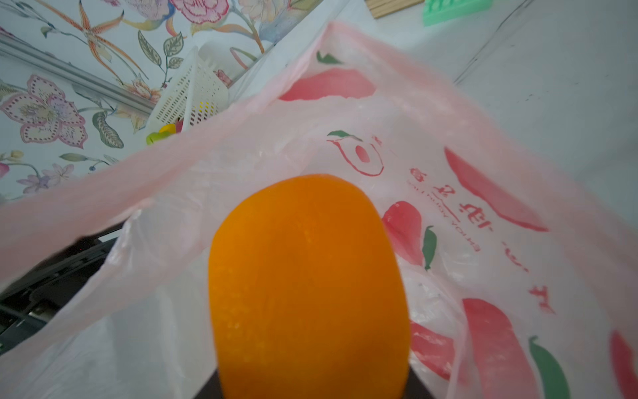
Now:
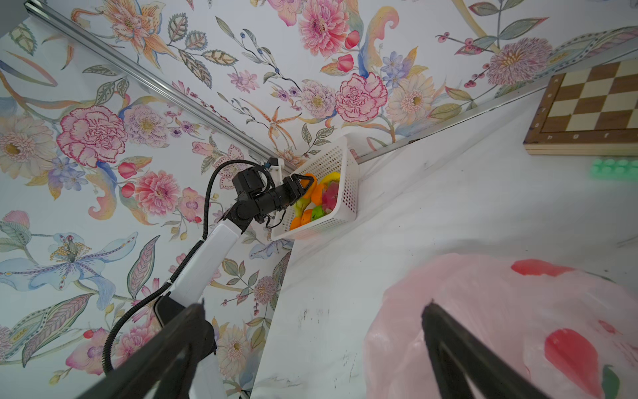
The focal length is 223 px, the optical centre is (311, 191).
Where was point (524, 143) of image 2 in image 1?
[367, 2]
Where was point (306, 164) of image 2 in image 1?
[162, 100]
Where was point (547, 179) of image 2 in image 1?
[390, 41]
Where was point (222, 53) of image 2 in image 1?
out of view
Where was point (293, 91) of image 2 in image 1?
out of view
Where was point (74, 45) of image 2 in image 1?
out of view
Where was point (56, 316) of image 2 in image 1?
out of view
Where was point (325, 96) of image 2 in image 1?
out of view
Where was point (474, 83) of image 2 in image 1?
out of view
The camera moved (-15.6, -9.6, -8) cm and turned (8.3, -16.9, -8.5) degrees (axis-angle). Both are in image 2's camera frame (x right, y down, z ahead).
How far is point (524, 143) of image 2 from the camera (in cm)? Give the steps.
Match in image 1: (367, 2)
Lens distortion: small, but non-square pixels can throw off triangulation
Depth ~ 35.0 cm
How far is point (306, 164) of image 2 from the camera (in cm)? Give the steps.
Match in image 1: (162, 100)
Lens distortion: small, but non-square pixels can throw off triangulation
Depth ~ 80.8 cm
